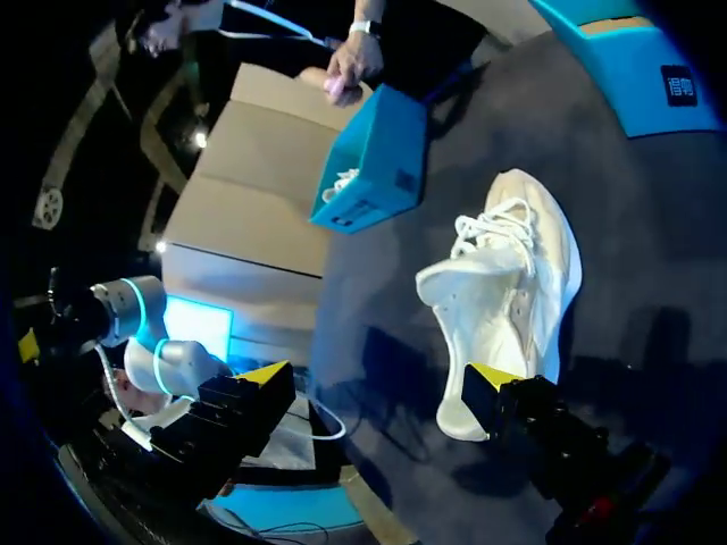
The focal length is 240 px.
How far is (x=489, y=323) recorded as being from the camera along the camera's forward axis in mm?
214

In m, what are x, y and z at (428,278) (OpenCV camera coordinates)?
(0.034, 0.000, 0.163)

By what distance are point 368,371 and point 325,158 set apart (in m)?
2.090

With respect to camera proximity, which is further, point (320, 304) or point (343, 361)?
point (320, 304)

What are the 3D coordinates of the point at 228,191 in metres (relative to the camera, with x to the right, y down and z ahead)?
(-1.271, -0.742, 1.629)

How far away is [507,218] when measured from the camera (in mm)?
200

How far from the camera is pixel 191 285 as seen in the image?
1.490m

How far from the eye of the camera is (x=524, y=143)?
26.0cm

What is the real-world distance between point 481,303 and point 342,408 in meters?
0.544

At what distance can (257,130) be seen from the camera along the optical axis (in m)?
1.697

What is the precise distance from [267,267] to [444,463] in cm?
177.1

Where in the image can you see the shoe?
(510, 279)

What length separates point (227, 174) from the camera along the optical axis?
63.80 inches

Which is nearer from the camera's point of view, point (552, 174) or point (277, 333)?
point (552, 174)

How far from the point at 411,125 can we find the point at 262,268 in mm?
1593

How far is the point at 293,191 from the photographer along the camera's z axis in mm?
1909

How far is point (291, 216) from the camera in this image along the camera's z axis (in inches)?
74.22
